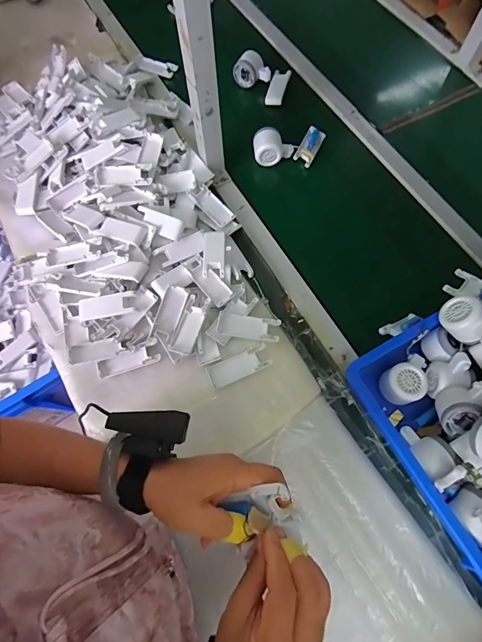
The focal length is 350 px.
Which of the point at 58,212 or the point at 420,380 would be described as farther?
the point at 58,212

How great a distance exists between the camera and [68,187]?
0.67 meters

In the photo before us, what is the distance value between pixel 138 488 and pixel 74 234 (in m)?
0.52

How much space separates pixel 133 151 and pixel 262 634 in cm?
74.3

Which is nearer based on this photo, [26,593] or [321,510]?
[26,593]

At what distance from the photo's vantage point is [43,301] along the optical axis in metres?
0.61

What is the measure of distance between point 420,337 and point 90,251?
22.18 inches

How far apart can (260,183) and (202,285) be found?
0.33 m

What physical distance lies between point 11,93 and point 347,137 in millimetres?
744

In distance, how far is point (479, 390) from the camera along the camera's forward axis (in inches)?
18.91

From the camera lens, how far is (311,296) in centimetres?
63.8

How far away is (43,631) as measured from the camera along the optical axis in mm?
203

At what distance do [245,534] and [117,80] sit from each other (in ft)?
2.94

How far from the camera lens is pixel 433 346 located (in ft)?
1.84

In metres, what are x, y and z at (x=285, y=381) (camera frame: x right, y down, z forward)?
(0.071, 0.098, 0.570)

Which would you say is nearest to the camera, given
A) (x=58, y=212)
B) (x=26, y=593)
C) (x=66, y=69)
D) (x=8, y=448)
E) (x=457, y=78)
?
(x=26, y=593)

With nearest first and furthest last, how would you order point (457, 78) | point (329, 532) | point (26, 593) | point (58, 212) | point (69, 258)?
point (26, 593) < point (329, 532) < point (69, 258) < point (58, 212) < point (457, 78)

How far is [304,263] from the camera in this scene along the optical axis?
0.84 metres

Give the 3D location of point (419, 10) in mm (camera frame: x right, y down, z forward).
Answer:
(478, -830, 946)

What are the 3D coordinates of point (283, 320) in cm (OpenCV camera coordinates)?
(7.4, 0.0, 62.1)

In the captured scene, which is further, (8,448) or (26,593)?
(8,448)

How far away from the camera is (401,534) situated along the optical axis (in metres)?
0.49

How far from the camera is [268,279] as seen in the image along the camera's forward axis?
0.65 m
